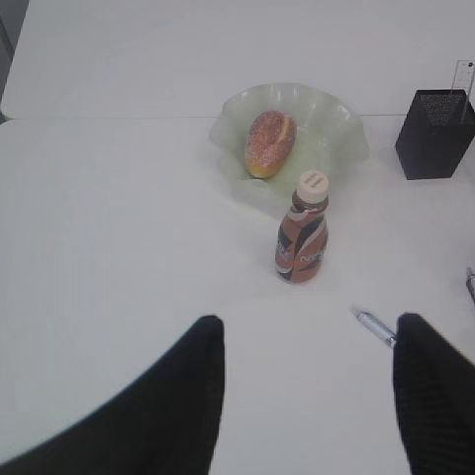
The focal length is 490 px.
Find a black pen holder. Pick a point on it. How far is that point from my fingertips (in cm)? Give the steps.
Where the fingertips would meet: pixel (309, 349), depth ≈ 12.0 cm
Black pen holder: pixel (439, 129), depth ≈ 63.5 cm
Ahead = object depth - fingertip depth = 63.5 - 12.0 = 51.5 cm
Right of the fingertips ≈ 17.9 cm
Down from the fingertips ≈ -15.2 cm
Distance = √(ahead² + right² + down²) = √(51.5² + 17.9² + (-15.2)²) = 56.6 cm
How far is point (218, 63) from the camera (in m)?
0.82
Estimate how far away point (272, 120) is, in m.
0.67
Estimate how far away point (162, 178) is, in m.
0.67
